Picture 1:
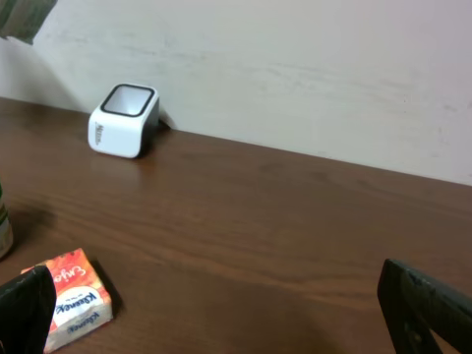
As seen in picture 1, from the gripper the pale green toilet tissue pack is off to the left.
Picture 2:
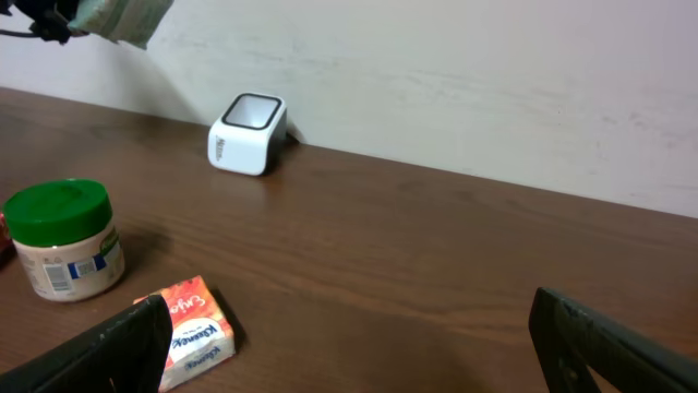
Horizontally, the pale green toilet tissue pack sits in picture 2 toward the left.
